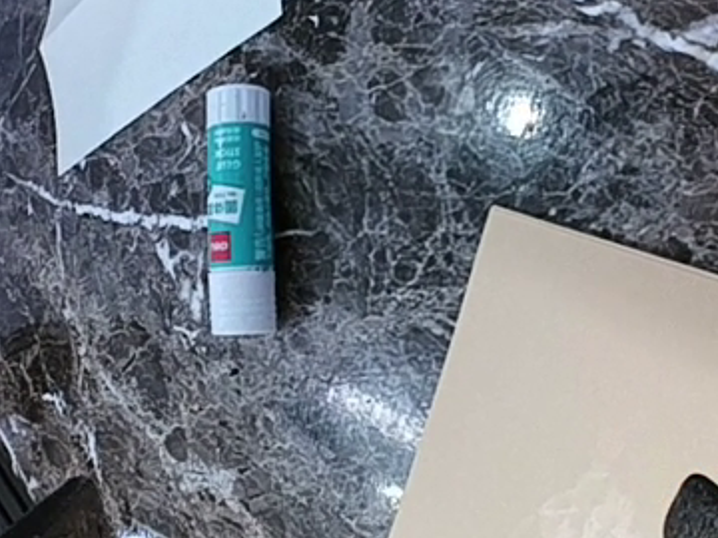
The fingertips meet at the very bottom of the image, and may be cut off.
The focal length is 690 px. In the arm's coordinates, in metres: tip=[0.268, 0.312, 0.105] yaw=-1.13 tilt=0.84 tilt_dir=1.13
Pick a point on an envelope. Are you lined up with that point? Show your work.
Envelope: pixel (613, 373)
Going straight down, the gripper lands at: (591, 419)
Gap right in the picture ~ 0.006 m
Gap up in the picture ~ 0.013 m
Picture right, in the arm's axes = (cos(yaw), sin(yaw)) = (cos(-1.13), sin(-1.13)) = (0.427, -0.904)
Picture up, in the arm's axes = (-sin(yaw), cos(yaw)) = (0.904, 0.427)
Move = gap right * picture right + gap up * picture up = 0.006 * (0.427, -0.904) + 0.013 * (0.904, 0.427) = (0.014, 0.000) m
Target = tip + move = (0.268, 0.312) + (0.014, 0.000) = (0.282, 0.312) m
Length of the move = sqrt(0.014**2 + 0.000**2) = 0.014 m
Lined up (within 0.02 m)? 0.014 < 0.02, so yes
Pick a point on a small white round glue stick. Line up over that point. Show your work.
Small white round glue stick: pixel (240, 226)
Going straight down, the gripper lands at: (591, 419)
Gap right in the picture ~ -0.115 m
Gap up in the picture ~ 0.058 m
Picture right, in the arm's axes = (cos(yaw), sin(yaw)) = (cos(-1.13), sin(-1.13)) = (0.427, -0.904)
Picture up, in the arm's axes = (-sin(yaw), cos(yaw)) = (0.904, 0.427)
Move = gap right * picture right + gap up * picture up = -0.115 * (0.427, -0.904) + 0.058 * (0.904, 0.427) = (0.003, 0.129) m
Target = tip + move = (0.268, 0.312) + (0.003, 0.129) = (0.271, 0.441) m
Length of the move = sqrt(0.003**2 + 0.129**2) = 0.129 m
Lined up before the move (within 0.02 m)? 0.129 >= 0.02, so no
